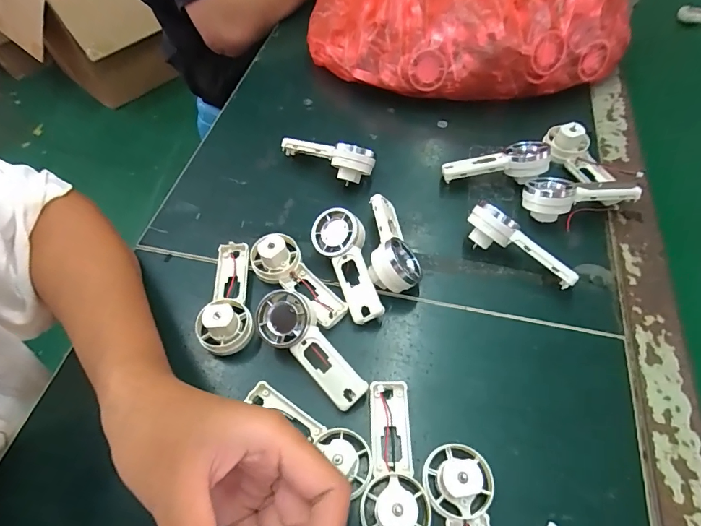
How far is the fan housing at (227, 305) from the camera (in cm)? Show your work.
Edges: (220, 244), (228, 355)
Actual size ≈ 8.5 cm
Size in pixels = sqrt((228 - 220)^2 + (355 - 244)^2) = 111 px
Focal length ≈ 410 px
Depth = focal length * actual size / size in pixels = 410 * 8.5 / 111 = 31.4 cm
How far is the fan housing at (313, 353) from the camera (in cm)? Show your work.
Edges: (262, 297), (362, 396)
Actual size ≈ 9.8 cm
Size in pixels = sqrt((362 - 262)^2 + (396 - 297)^2) = 141 px
Depth = focal length * actual size / size in pixels = 410 * 9.8 / 141 = 28.5 cm
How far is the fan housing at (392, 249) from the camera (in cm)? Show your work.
Edges: (371, 197), (412, 288)
Actual size ≈ 8.1 cm
Size in pixels = sqrt((412 - 371)^2 + (288 - 197)^2) = 100 px
Depth = focal length * actual size / size in pixels = 410 * 8.1 / 100 = 33.2 cm
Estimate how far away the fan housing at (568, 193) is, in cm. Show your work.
Edges: (521, 198), (640, 198)
Actual size ≈ 10.0 cm
Size in pixels = 640 - 521 = 119 px
Depth = focal length * actual size / size in pixels = 410 * 10.0 / 119 = 34.5 cm
